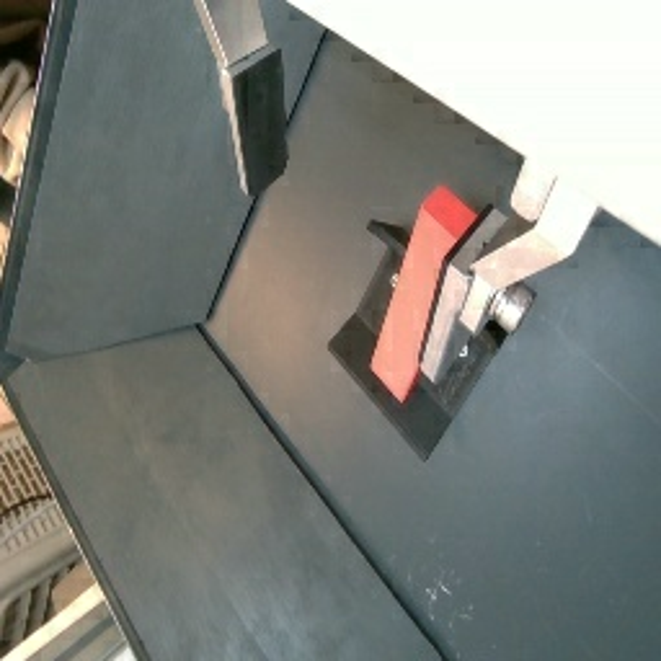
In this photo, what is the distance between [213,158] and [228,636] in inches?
14.28

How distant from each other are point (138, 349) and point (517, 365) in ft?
1.396

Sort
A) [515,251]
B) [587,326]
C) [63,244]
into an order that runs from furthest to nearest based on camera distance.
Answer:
[63,244] > [587,326] > [515,251]

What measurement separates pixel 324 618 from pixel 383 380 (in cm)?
18.9

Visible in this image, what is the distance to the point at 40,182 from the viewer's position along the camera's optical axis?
0.413m

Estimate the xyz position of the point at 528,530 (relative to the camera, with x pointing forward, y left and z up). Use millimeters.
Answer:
(346, -178, -131)

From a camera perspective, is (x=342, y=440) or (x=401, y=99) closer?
(x=401, y=99)

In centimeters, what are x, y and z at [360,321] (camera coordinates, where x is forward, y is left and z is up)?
(39.7, -3.7, 0.6)

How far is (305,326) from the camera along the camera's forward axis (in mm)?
438

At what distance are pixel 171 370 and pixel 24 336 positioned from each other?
0.175 metres

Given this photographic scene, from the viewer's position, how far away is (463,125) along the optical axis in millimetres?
344

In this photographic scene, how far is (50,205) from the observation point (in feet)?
1.383

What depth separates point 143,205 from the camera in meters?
0.436

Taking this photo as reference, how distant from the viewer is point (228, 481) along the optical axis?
1.450ft

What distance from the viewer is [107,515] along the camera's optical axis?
1.402ft

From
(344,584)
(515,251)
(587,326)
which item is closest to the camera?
(515,251)

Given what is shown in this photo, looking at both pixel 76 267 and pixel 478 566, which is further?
pixel 76 267

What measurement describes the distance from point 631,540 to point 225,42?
1.244 ft

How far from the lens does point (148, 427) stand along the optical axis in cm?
46.2

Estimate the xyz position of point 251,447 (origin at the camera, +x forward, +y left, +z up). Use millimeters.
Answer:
(456, 80, -100)

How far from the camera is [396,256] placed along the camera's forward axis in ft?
1.232

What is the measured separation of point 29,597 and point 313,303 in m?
0.972

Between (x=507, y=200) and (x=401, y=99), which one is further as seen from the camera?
(x=401, y=99)
